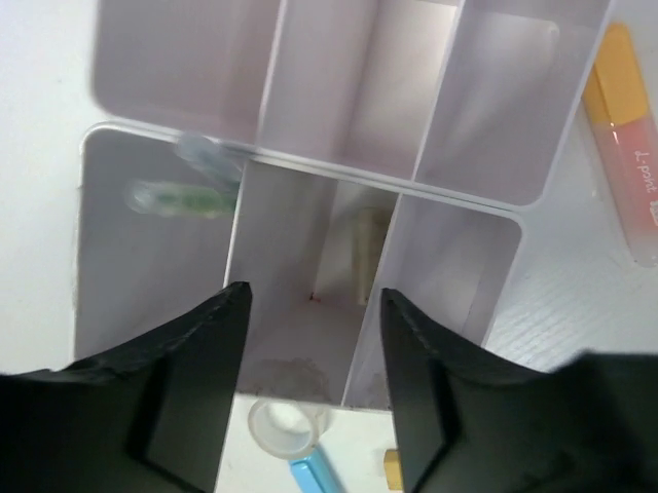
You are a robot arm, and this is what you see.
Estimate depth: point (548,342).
around 0.230 metres

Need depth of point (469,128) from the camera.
around 0.216 metres

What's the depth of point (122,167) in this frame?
around 0.134 metres

